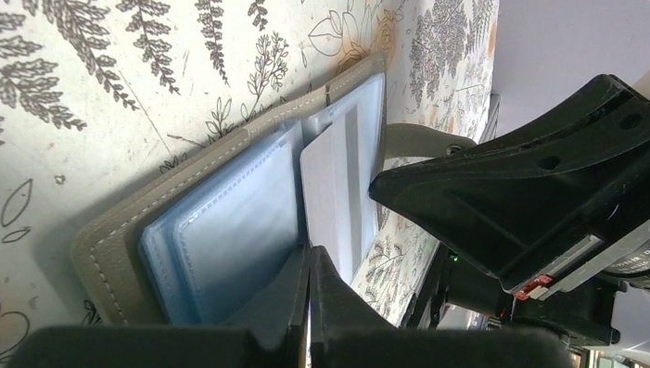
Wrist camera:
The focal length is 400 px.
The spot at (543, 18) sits 51 centimeters from the camera.
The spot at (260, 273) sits 13 centimeters from the camera.
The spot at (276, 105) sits 14 centimeters from the camera.
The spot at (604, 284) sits 35 centimeters from the camera.
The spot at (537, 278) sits 19 centimeters from the camera.
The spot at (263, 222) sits 12 centimeters from the camera.
